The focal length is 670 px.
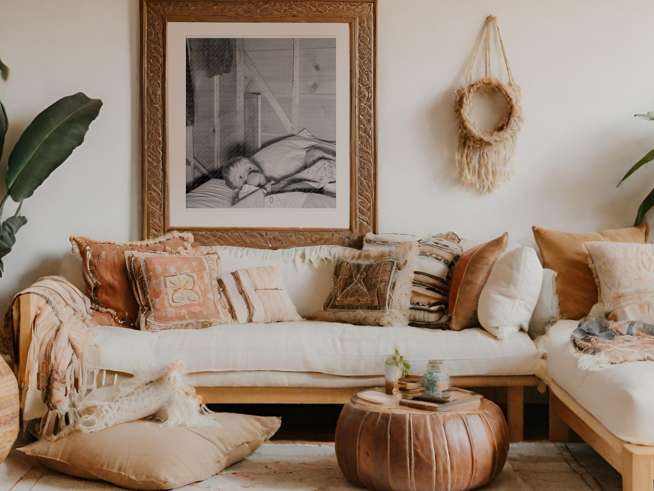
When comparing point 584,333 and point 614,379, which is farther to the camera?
point 584,333

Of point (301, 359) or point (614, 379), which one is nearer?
point (614, 379)

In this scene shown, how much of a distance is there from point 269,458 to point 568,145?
2345 millimetres

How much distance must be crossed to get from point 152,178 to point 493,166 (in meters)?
1.88

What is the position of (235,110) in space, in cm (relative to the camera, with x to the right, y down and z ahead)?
(-51, -75, 369)

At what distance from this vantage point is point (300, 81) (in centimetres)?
368

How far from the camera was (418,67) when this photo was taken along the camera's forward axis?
369 centimetres

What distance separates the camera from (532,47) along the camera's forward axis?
366 centimetres

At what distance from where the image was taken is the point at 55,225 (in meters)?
3.74

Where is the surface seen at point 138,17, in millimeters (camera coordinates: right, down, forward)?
(-1041, -1263, 3703)

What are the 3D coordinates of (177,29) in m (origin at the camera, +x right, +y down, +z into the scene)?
(-0.82, -1.19, 3.68)

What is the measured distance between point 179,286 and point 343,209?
104 centimetres

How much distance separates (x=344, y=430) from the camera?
7.45 ft

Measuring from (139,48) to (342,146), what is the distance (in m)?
1.25

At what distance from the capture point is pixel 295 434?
304 centimetres

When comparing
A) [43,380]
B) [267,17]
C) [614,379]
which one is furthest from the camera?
[267,17]

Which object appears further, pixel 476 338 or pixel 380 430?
pixel 476 338

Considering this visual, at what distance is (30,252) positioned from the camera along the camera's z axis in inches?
147

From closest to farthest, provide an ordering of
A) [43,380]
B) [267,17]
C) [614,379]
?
[614,379] < [43,380] < [267,17]

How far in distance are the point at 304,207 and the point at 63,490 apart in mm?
1921

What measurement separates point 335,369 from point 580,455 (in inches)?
41.3

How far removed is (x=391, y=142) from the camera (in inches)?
146

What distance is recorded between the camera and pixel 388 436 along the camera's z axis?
2147 millimetres
